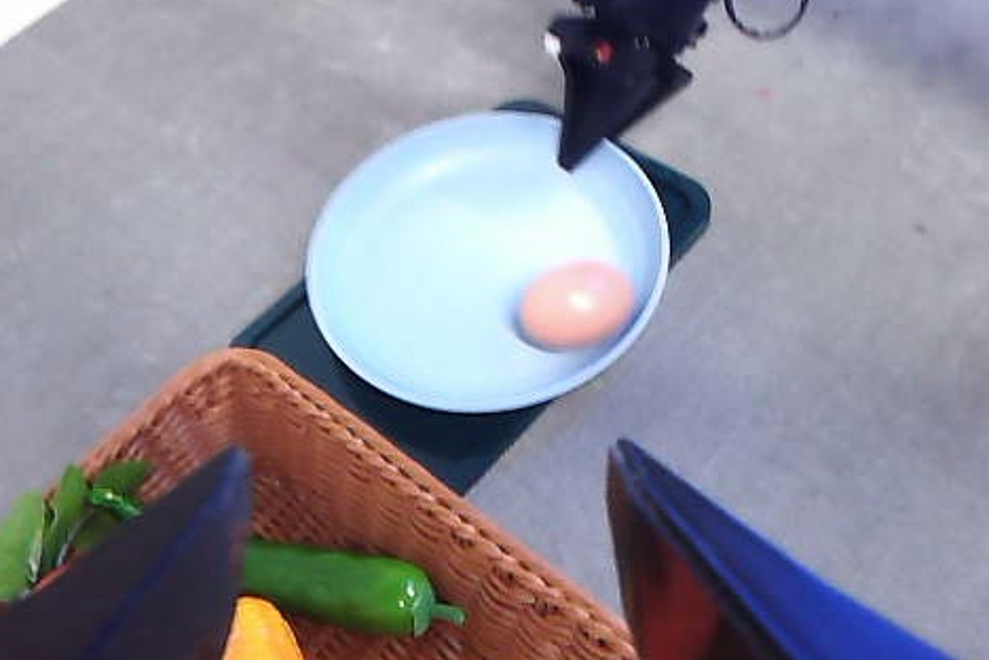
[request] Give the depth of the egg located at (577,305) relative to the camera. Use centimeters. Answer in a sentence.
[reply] The camera is separated from the egg located at (577,305) by 51.4 cm.
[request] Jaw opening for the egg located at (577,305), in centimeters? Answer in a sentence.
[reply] A gripper closing on the egg located at (577,305) needs an opening of about 6.4 cm.
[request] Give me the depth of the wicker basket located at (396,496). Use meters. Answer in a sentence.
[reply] The range from the camera to the wicker basket located at (396,496) is 0.429 m.
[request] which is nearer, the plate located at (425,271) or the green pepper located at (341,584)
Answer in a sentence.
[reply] Comparing the plate located at (425,271) and the green pepper located at (341,584), the smaller distance from the camera belongs to the green pepper.
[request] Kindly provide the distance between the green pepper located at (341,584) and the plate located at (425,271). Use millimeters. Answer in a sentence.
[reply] The direct distance between the green pepper located at (341,584) and the plate located at (425,271) works out to 208 mm.
